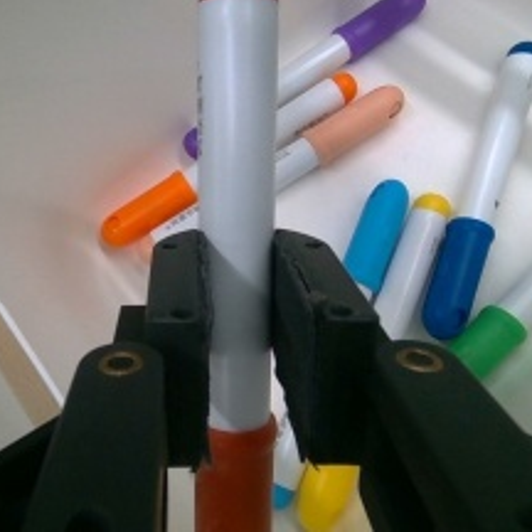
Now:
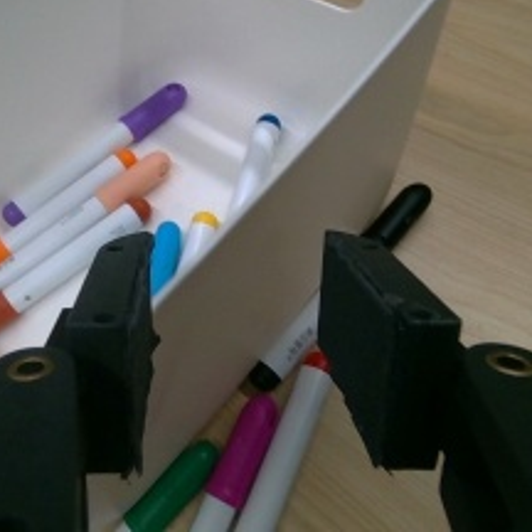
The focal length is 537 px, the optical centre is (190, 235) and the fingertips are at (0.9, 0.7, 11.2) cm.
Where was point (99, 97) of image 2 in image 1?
[313, 0]
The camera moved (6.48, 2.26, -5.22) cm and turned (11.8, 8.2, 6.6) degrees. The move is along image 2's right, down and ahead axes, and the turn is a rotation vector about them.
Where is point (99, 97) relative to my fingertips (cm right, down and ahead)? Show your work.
In image 1: (313, 0)
Lens distortion: small
Without the rotation = (313, 0) rotated by (-11.8, -8.2, -6.6) degrees = (209, 118)
Disparity in x = 209 − 99 = 110 px
Pixels from centre = 209 − 190 = 19 px
Depth = (focal length × move right − pixels from centre × move ahead) / disparity = (537 × 6.48 − 19 × (-5.22)) / 110 = (3479.76 − (-99.18)) / 110 = 3578.94 / 110 = 32.5 cm
Right of the camera = (x − centre x) × depth / focal length = (99 − 190) × 32.5 / 537 = -5.5 cm
Down from the camera = (y − centre y) × depth / focal length = (97 − 235) × 32.5 / 537 = -8.4 cm
Offset = (right, down, depth) − fingertips = (-5.5, -8.4, 32.5) − (0.9, 0.7, 11.2) = (-6.4, -9.1, 21.3) cm
If I closed now, would that point be between the fingertips? no
